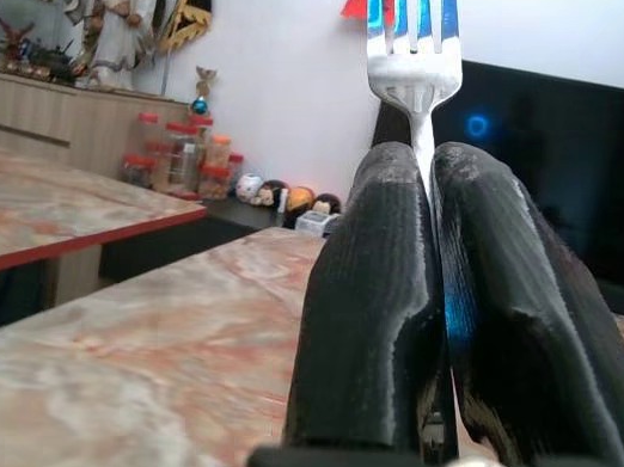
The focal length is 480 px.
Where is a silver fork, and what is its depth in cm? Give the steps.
Pixel: (414, 83)
Edge pixels: (367, 64), (460, 62)
Apparent size = sqrt((460 - 367)**2 + (64 - 62)**2) = 93 px
Real size ~ 2.3 cm
Depth = focal length * real size / apparent size = 480 * 2.3 / 93 = 11.9 cm
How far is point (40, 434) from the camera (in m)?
0.31
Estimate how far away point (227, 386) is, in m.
0.40
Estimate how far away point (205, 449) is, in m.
0.33
